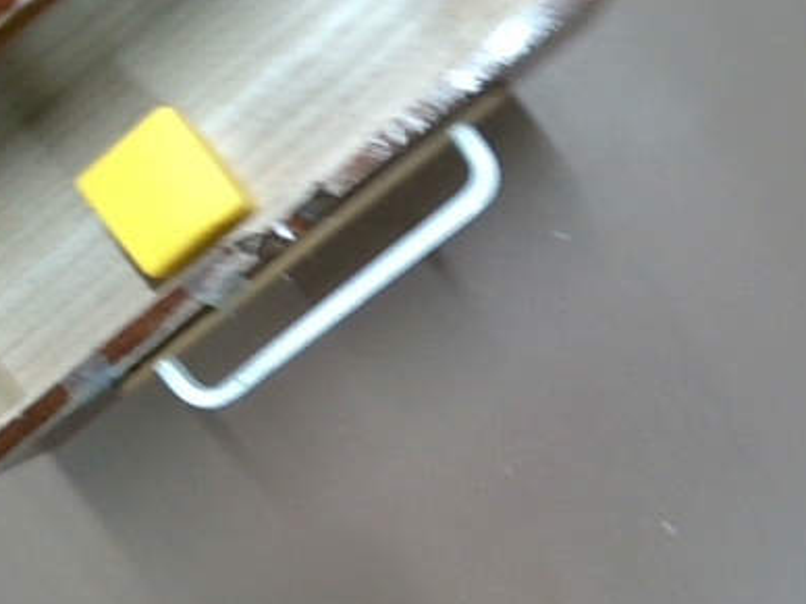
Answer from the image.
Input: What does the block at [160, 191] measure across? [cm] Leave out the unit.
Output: 5.3
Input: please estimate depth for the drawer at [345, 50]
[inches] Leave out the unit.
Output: 13.9
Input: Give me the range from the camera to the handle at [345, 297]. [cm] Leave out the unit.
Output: 33.9
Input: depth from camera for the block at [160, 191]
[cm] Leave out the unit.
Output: 31.4
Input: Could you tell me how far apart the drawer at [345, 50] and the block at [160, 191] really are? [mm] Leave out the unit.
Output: 107
